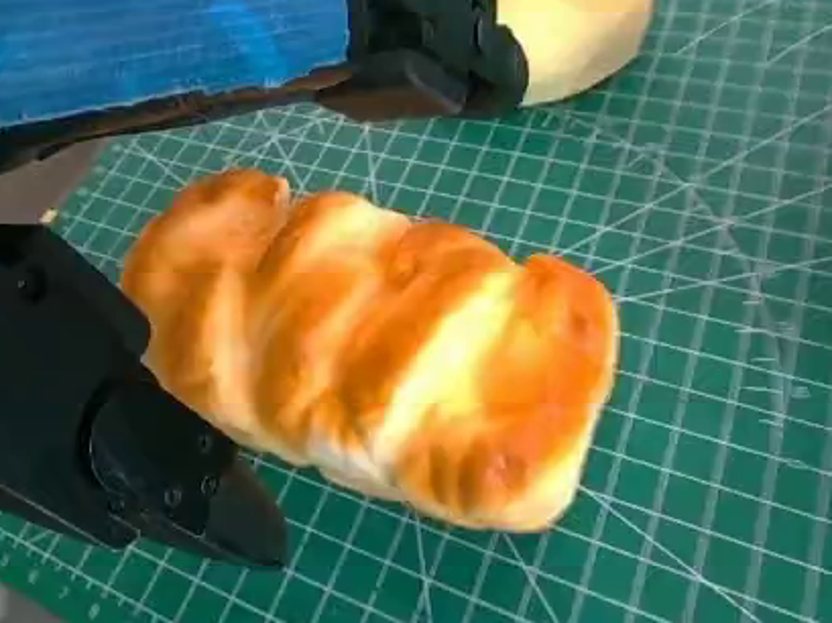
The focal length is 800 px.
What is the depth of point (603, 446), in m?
0.17
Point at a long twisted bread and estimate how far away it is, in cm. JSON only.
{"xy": [383, 345], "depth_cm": 15.2}
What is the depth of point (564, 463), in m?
0.14
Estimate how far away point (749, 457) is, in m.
0.16
